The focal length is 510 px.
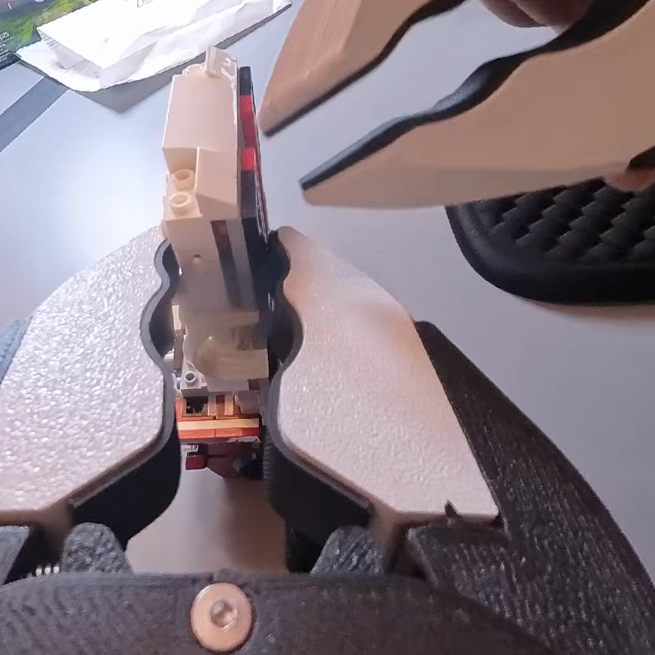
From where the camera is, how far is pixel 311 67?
85 mm

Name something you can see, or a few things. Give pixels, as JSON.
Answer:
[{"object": "grey table", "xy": [538, 417]}]

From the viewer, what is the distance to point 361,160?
0.303 feet

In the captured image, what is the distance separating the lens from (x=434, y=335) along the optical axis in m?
0.10

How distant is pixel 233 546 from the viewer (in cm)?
23.3

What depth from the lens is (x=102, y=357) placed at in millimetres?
80

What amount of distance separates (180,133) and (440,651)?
0.10 metres

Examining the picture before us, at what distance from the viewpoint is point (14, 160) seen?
1.297 feet

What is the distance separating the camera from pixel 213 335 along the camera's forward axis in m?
0.14

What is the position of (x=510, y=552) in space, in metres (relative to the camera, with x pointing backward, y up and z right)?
(-0.068, -0.025, 0.020)

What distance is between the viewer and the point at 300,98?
8.8 centimetres

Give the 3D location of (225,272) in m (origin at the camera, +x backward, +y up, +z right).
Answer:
(-0.115, 0.013, -0.025)
